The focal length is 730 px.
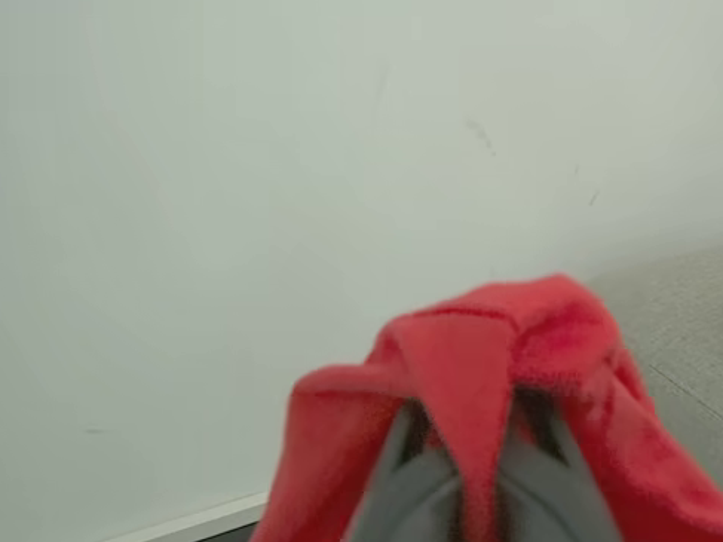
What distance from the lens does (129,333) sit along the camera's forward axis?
60.8 centimetres

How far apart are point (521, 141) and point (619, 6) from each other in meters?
0.159

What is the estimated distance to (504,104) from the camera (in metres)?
0.668

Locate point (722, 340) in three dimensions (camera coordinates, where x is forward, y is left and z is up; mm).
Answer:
(523, -276, -53)

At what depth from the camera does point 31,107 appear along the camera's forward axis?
0.509 m

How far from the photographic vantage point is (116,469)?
2.151 ft

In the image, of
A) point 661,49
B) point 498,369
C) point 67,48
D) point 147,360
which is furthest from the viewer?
point 661,49

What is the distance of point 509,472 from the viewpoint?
0.080 meters

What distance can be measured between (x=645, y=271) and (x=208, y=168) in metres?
0.387

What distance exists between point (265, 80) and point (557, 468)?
0.522 metres

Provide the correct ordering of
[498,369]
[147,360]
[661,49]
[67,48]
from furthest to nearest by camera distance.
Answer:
[661,49] > [147,360] > [67,48] > [498,369]

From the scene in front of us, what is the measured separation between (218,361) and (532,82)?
38.3 cm

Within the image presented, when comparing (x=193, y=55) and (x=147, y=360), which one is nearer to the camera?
(x=193, y=55)

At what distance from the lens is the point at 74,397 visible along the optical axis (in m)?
0.610

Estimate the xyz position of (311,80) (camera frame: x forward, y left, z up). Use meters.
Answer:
(0.581, 0.037, 0.149)

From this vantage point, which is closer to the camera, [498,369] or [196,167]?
[498,369]

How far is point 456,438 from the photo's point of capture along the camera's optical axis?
3.33 inches

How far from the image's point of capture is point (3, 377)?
1.898 ft

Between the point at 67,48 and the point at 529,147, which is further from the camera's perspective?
the point at 529,147

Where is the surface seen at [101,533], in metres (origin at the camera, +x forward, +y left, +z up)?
(0.678, 0.233, -0.238)

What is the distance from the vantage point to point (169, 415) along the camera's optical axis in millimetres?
656

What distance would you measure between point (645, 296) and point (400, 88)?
0.273 m

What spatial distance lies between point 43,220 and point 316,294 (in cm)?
22.9
